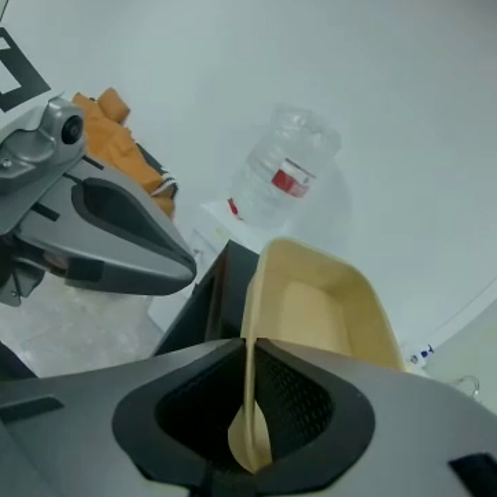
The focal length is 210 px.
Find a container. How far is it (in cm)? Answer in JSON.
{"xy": [297, 147], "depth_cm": 63.2}
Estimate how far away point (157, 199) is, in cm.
113.4
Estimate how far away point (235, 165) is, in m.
1.010
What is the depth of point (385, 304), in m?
0.843
